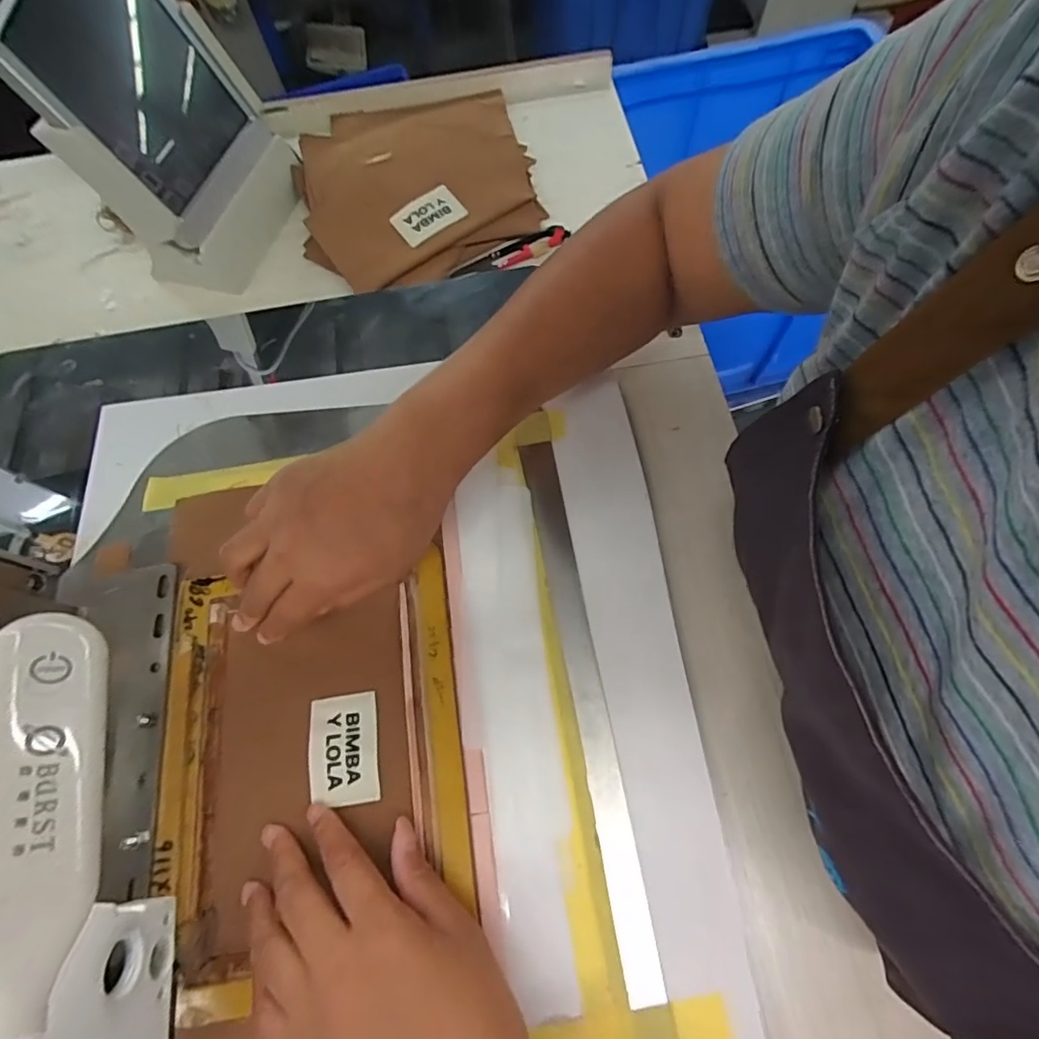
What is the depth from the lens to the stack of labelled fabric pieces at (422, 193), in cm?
48.6
